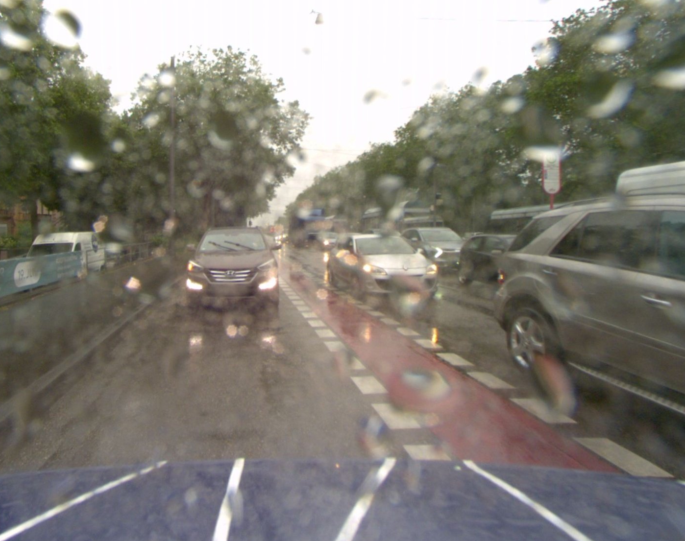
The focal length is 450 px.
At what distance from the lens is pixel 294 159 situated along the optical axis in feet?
159

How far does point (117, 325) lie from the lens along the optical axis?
703cm

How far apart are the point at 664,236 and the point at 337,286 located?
946cm

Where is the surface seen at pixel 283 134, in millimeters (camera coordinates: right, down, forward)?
(-5784, -12517, 40358)

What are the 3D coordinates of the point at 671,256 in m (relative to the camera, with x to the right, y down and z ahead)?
(2.32, -0.13, 3.96)

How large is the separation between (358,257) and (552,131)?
35566 mm

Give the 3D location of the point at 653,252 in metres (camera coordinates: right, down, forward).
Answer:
(2.16, -0.15, 3.86)

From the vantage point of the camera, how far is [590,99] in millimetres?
41440

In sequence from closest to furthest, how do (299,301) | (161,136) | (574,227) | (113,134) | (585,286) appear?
(585,286), (574,227), (299,301), (113,134), (161,136)

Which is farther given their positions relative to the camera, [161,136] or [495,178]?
[495,178]

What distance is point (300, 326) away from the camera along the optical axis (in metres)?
7.91

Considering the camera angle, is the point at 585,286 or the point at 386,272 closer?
the point at 585,286

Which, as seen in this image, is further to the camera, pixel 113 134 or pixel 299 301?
pixel 113 134

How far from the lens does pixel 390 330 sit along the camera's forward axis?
778cm

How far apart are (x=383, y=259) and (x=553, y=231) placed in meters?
5.01

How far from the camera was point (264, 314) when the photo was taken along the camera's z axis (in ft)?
28.3

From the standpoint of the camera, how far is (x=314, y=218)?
42.3 m

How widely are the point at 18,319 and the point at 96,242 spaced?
41.6 feet

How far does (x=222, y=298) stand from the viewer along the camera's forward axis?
803cm

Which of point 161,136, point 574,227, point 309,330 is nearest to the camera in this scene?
point 574,227

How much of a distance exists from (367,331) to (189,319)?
311cm

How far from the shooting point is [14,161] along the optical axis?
1683 centimetres

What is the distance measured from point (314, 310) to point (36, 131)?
706 inches
